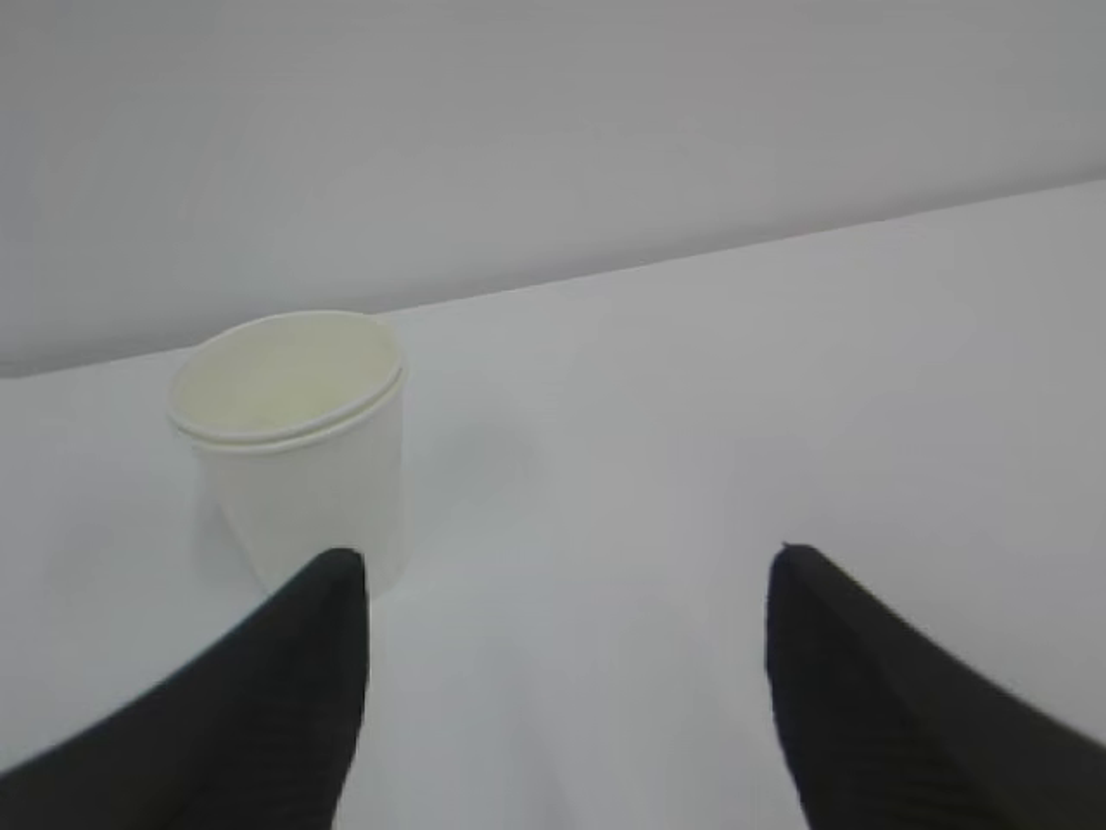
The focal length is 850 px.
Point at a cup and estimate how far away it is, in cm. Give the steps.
Location: (294, 443)
Opposite edges: (194, 446), (399, 453)
Apparent size = √((399 − 194)² + (453 − 446)²) = 205 px
Actual size ≈ 6.0 cm
Distance = focal length × actual size / apparent size = 850 × 6.0 / 205 = 24.9 cm
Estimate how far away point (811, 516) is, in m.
0.318
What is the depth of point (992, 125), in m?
0.540
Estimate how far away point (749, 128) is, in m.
0.494
